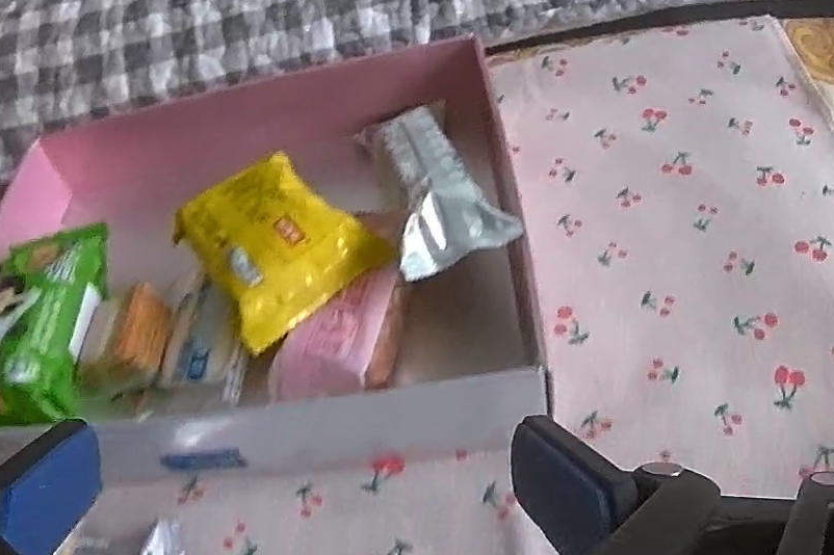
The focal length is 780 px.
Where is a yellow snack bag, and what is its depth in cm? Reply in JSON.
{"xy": [267, 239], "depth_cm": 29.8}
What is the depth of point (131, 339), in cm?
30.7
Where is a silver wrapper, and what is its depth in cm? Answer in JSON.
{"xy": [452, 220], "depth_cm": 27.4}
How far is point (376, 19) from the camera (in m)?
0.400
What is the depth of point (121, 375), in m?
0.307
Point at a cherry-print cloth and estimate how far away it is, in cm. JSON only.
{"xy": [748, 319], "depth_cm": 26.0}
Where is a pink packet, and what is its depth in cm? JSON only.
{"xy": [343, 351], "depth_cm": 27.3}
